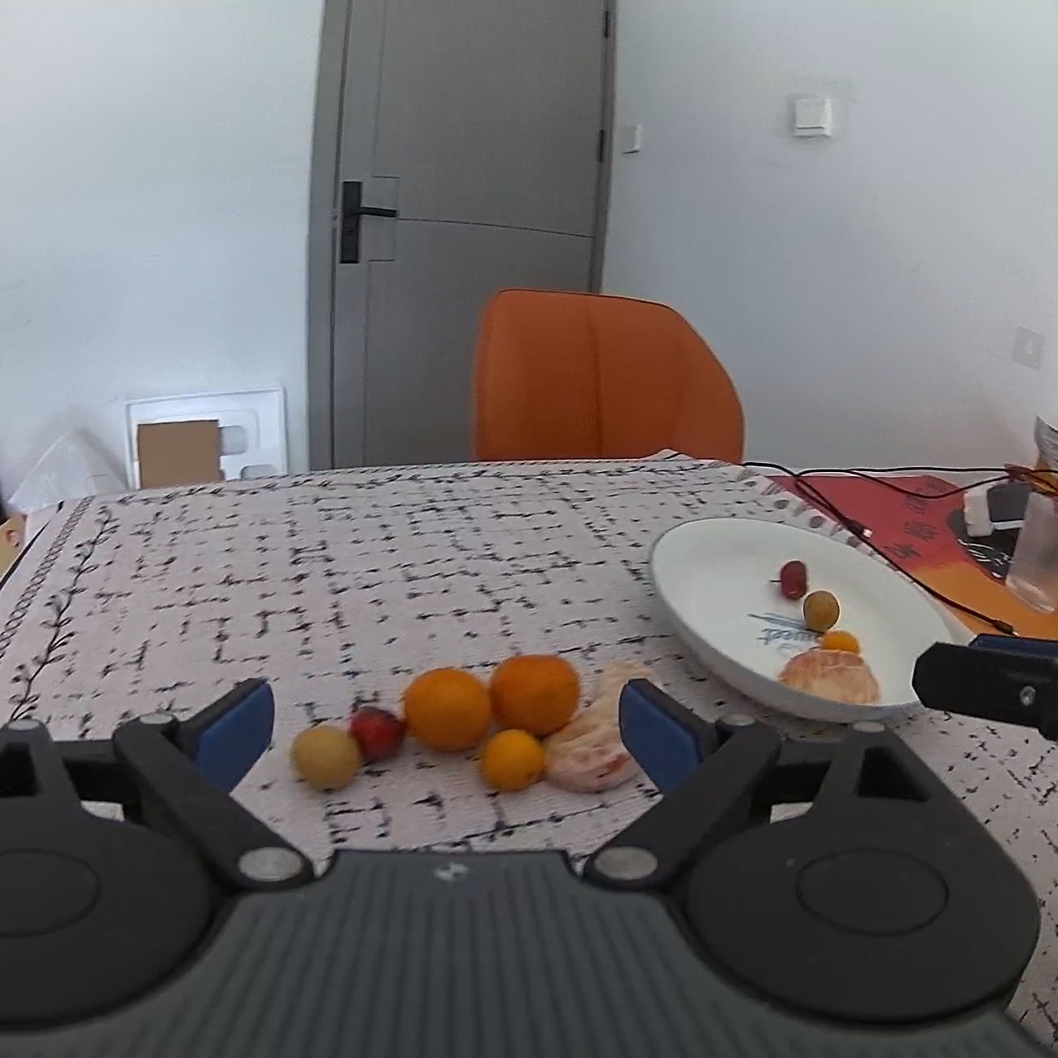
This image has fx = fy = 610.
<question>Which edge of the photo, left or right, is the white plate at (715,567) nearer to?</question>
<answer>right</answer>
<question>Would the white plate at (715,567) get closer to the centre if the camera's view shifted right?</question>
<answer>yes</answer>
